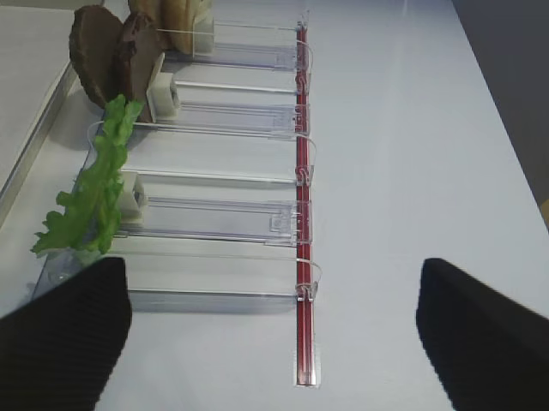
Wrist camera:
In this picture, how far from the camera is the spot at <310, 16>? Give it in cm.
Looks like 51.7 cm.

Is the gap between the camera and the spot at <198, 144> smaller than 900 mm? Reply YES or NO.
YES.

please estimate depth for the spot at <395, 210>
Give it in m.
About 0.348 m.

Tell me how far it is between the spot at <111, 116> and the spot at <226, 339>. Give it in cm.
Straight line: 15.9 cm.

